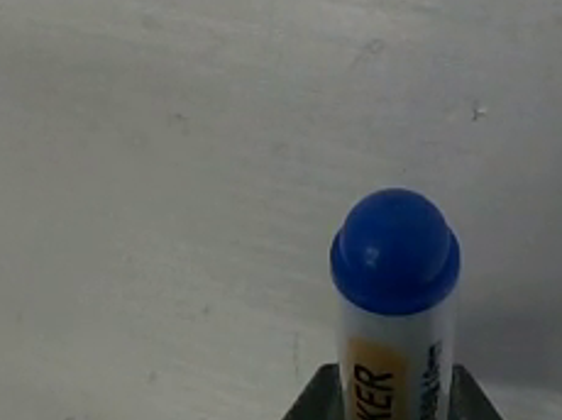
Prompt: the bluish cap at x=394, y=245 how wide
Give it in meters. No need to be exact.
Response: 0.01 m

